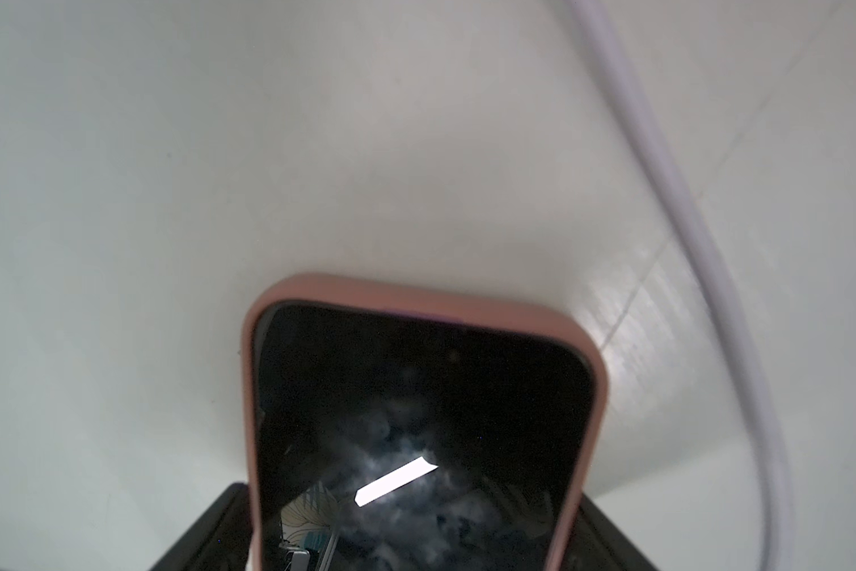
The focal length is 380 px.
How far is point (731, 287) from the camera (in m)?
0.076
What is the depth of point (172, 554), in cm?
7.1
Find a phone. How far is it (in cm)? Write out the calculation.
Location: (425, 404)
Edges: (247, 452), (590, 452)
Apparent size = 590 - 247 = 343 px
True size ≈ 7.3 cm
Depth = focal length * true size / apparent size = 380 * 7.3 / 343 = 8.1 cm
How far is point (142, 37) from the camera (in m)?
0.073
